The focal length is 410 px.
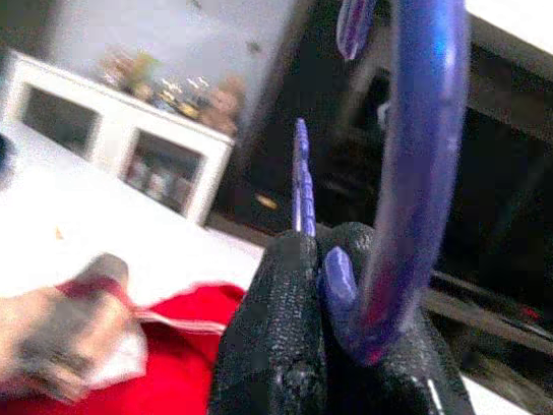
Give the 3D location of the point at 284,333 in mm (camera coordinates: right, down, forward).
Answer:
(1, 18, 59)

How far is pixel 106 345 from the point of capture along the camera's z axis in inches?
11.04

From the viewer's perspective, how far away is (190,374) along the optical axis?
0.344 metres

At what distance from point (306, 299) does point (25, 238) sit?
53.6 cm

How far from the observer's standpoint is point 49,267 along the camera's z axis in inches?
18.10

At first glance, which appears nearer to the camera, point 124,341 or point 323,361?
point 323,361

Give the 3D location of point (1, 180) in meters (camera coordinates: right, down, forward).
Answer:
(-0.415, -0.041, 0.621)

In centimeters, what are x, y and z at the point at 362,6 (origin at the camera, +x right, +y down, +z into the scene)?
(2.0, -4.7, 9.5)

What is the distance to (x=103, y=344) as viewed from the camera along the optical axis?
278mm

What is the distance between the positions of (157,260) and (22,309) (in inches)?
14.93

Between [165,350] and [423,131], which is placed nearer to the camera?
[423,131]

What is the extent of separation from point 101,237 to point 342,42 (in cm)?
56.0

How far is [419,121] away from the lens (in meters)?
0.059

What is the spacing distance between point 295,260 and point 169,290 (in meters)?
0.523

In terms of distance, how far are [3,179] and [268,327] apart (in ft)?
2.316

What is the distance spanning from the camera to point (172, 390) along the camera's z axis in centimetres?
32.2

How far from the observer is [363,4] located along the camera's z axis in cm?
9.4

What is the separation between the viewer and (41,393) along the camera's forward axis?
26.2cm

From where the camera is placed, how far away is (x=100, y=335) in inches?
10.87
